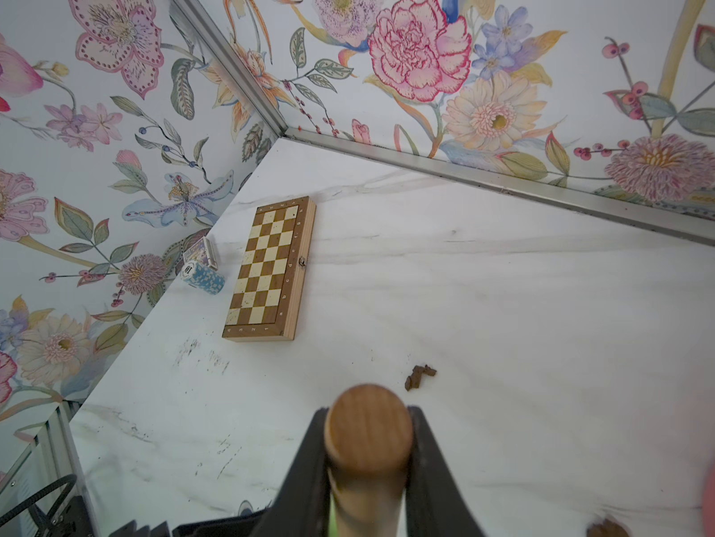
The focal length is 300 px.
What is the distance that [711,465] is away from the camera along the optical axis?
24.5 cm

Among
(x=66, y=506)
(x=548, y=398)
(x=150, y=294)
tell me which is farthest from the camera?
(x=150, y=294)

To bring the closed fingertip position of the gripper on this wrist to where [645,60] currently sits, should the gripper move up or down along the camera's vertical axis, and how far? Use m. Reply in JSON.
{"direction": "up", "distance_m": 0.223}

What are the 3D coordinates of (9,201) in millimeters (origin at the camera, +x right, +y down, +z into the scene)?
(-559, -101, 493)

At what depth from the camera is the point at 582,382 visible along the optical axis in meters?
0.301

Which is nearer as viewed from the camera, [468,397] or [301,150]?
[468,397]

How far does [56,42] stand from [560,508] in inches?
33.99

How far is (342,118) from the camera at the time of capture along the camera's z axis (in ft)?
1.928

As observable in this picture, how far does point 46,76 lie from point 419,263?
64.1cm

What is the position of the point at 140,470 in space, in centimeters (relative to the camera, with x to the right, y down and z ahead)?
(-34.2, 29.5, 49.3)

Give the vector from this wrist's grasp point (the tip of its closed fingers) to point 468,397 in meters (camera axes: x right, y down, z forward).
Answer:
(0.122, 0.087, 0.243)

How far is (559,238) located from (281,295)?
39.5 cm

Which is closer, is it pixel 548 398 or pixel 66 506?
pixel 548 398

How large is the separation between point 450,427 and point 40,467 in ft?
2.516

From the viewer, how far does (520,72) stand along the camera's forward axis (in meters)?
0.328

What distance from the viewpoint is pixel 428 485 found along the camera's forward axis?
0.216ft

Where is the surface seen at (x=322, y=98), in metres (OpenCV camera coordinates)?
(-0.067, -0.308, 0.573)

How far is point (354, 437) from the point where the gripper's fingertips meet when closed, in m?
0.028

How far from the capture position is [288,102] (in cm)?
65.8

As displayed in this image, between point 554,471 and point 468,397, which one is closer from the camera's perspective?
point 554,471

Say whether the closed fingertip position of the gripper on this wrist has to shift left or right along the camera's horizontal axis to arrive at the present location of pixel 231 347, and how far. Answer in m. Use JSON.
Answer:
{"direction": "left", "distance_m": 0.216}

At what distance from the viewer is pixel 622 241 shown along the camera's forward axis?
33.4cm

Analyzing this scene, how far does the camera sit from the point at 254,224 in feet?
1.899

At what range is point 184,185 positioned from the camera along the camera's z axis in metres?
0.668

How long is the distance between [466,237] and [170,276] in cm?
66.5

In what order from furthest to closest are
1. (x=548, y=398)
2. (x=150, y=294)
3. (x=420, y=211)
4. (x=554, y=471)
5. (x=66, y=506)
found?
(x=150, y=294)
(x=66, y=506)
(x=420, y=211)
(x=548, y=398)
(x=554, y=471)

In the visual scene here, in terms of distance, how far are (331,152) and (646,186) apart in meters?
0.501
